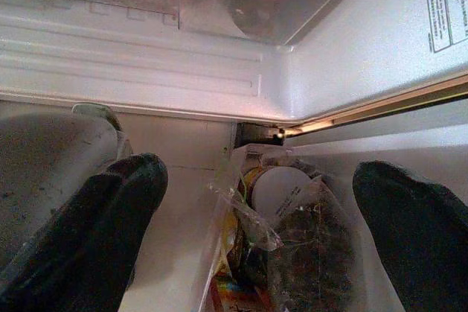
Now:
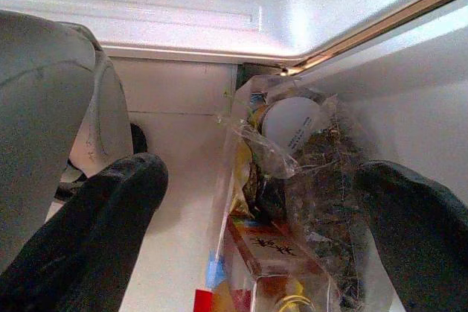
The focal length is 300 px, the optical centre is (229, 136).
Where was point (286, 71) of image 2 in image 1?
[282, 131]
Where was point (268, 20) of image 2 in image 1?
[267, 87]
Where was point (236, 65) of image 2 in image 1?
[236, 123]
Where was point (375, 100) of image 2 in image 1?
hidden
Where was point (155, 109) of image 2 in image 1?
hidden
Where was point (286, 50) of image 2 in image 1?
[283, 114]
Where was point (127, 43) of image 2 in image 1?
[131, 104]
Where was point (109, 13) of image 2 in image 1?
[116, 76]
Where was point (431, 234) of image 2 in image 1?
on the gripper
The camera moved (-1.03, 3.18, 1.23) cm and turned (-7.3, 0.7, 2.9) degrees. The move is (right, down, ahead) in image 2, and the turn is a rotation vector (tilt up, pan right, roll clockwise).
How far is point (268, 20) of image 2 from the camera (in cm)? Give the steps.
Same point in image 1: (267, 87)
Lens distortion: small
With the camera's turn undone = (267, 87) rotated by (7.3, -0.7, -2.9) degrees = (261, 45)
Parallax in y = 45 - 20 = 25 px
Pixels from centre = 45 - 136 = -91 px
Depth = (focal length · move down - pixels from centre · move ahead) / parallax = (300 · 3.18 - (-91) · 1.23) / 25 = (954 - (-111.93)) / 25 = 1065.93 / 25 = 42.6 cm
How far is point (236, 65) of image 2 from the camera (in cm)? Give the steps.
Same point in image 1: (236, 123)
Lens distortion: small
With the camera's turn undone = (236, 123) rotated by (7.3, -0.7, -2.9) degrees = (231, 84)
Parallax in y = 84 - 65 = 19 px
Pixels from centre = 84 - 136 = -52 px
Depth = (focal length · move down - pixels from centre · move ahead) / parallax = (300 · 3.18 - (-52) · 1.23) / 19 = (954 - (-63.96)) / 19 = 1017.96 / 19 = 53.6 cm
